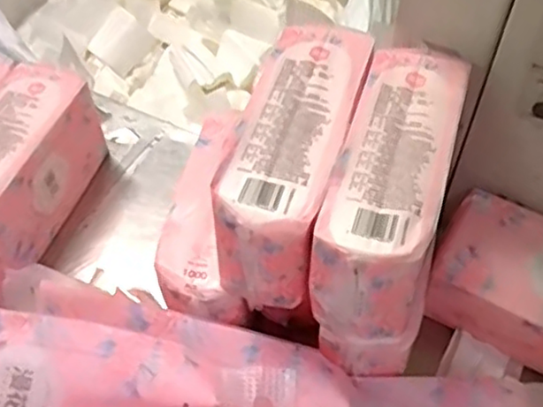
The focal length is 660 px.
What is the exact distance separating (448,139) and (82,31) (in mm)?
1312

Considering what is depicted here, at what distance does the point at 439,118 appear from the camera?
1.819 ft

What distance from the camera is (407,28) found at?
638 mm

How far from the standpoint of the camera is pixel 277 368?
22.06 inches

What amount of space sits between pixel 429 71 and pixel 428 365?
325 millimetres

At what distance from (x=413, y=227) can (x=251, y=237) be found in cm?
12.2

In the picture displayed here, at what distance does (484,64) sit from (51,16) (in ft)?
4.383

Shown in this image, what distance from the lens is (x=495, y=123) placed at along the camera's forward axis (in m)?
0.657

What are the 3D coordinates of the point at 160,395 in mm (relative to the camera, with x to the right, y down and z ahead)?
(-89, 154, 525)

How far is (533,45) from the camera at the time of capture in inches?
22.73

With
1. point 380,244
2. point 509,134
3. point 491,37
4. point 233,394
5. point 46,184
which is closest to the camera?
point 380,244

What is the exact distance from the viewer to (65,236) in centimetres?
81.1

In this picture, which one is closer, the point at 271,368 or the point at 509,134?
the point at 271,368

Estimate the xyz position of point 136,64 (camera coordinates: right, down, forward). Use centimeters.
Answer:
(-32.1, -33.2, 160.1)

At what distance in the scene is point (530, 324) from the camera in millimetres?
617

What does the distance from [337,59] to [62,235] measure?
411mm

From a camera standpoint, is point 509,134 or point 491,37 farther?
point 509,134

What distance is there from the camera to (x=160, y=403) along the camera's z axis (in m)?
0.525

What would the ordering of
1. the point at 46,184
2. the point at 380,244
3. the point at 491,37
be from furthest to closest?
the point at 46,184 > the point at 491,37 > the point at 380,244

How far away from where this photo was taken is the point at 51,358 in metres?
0.532

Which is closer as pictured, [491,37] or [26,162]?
[491,37]

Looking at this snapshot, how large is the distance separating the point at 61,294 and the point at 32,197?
0.556ft

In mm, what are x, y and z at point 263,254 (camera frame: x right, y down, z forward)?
(-6, 40, 510)
